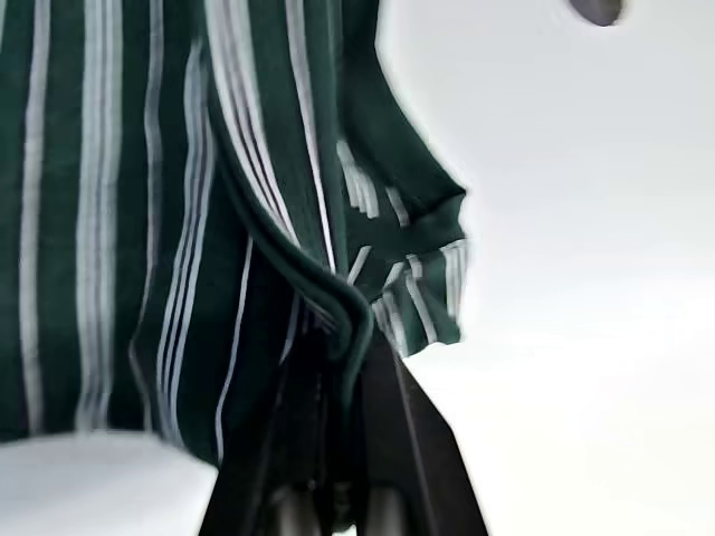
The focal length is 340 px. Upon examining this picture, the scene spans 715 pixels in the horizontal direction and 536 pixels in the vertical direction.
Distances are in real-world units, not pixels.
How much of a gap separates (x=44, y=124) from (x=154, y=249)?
55mm

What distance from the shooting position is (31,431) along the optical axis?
128 mm

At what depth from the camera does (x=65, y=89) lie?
115 mm

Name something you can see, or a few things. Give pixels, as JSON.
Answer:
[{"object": "T-shirt", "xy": [256, 223]}]

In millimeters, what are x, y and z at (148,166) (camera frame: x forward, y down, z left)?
(122, -46, 74)

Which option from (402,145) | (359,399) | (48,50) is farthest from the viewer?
(402,145)

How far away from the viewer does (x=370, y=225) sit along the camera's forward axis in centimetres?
15.3

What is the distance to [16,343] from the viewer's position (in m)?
0.12

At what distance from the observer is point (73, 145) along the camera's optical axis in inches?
4.60

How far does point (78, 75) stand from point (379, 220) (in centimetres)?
12.1

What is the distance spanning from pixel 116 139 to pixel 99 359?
0.08 m

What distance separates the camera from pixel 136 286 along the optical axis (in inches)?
4.73

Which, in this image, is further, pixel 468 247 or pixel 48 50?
pixel 468 247

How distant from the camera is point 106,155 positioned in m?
0.12

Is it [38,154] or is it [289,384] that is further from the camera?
[38,154]

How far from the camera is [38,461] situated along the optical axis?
0.436ft

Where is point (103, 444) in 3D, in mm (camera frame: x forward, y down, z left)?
(137, 61, 101)

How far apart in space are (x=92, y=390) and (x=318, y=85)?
13.5 cm
